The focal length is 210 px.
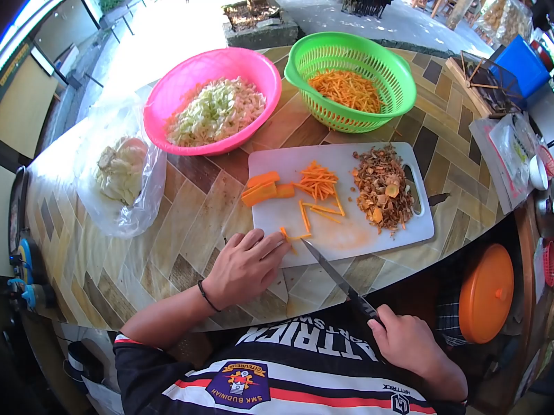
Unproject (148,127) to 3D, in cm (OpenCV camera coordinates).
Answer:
(-22.1, -13.4, 29.6)

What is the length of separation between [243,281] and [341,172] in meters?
0.239

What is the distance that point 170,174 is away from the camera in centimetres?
37.1

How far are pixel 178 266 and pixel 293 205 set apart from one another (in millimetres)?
223

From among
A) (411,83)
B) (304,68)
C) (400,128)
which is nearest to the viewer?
(411,83)

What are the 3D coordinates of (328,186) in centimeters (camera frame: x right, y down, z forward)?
(8.4, -3.5, 34.1)

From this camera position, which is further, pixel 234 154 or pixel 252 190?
pixel 234 154

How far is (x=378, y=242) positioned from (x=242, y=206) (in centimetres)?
23.9

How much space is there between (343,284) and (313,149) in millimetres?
237

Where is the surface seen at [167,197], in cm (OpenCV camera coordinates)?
(-20.4, -1.8, 36.0)

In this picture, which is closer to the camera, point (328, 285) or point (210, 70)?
point (328, 285)

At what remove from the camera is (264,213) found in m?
0.344

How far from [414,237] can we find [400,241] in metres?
0.034

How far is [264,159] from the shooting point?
0.364m

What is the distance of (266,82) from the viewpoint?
0.342 m

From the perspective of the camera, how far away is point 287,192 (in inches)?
13.71

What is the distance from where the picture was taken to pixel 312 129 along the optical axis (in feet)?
1.251

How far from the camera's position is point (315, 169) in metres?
0.344

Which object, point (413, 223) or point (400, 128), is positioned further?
point (400, 128)

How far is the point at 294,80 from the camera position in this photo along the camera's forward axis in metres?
0.264

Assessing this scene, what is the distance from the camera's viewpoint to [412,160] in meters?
0.361

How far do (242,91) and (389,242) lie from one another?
0.389 meters

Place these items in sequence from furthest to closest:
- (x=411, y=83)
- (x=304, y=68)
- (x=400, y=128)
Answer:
(x=400, y=128)
(x=304, y=68)
(x=411, y=83)
